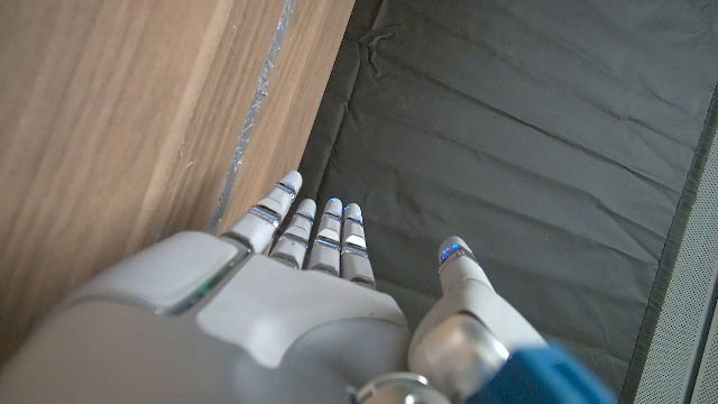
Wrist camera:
i need the depth for the spot at <569, 172>
Use metres. Number only. -> 0.527
is the camera less than 0.5 meters away from the spot at <281, 72> -> Yes
Estimate the distance between the camera and the spot at <472, 36>. Use metres. Number only. -> 0.509
